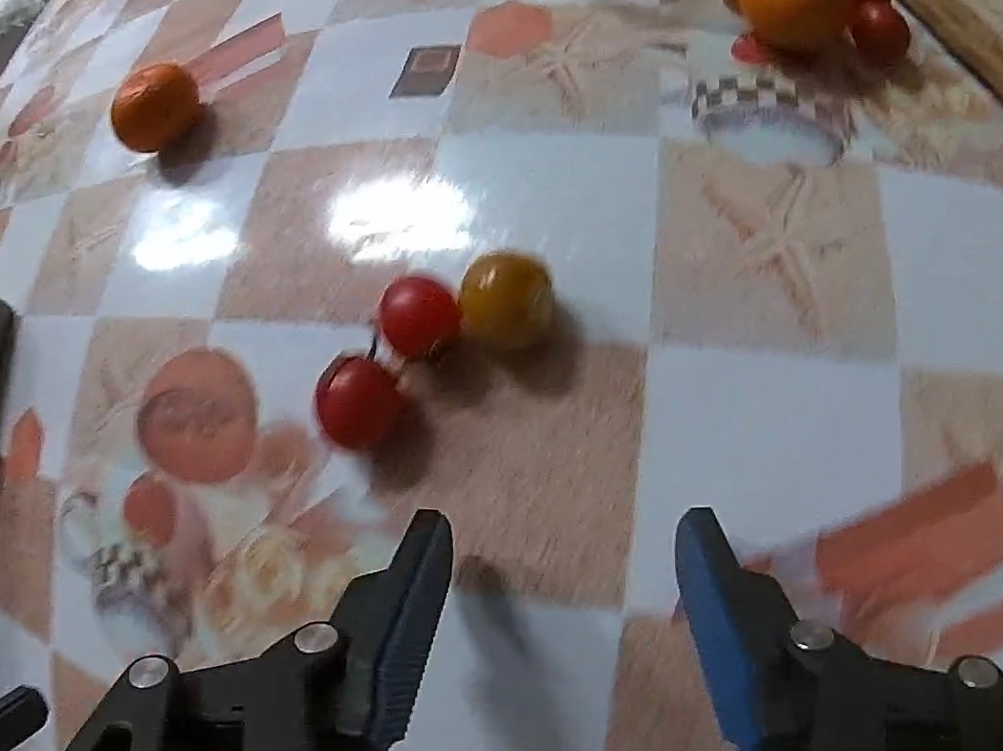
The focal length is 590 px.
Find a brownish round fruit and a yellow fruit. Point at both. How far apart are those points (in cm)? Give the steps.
Brownish round fruit: at (158, 106), depth ≈ 16.5 cm
Yellow fruit: at (504, 291), depth ≈ 13.0 cm
Gap in the image plane ≈ 16.1 cm
Depth gap = 16.5 - 13.0 = 3.5 cm
Straight-line distance = √(gap in the image plane² + depth gap²) = √(16.1² + 3.5²) = 16.5 cm
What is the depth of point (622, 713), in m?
0.12
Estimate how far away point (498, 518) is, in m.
0.14
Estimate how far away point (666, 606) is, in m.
0.12
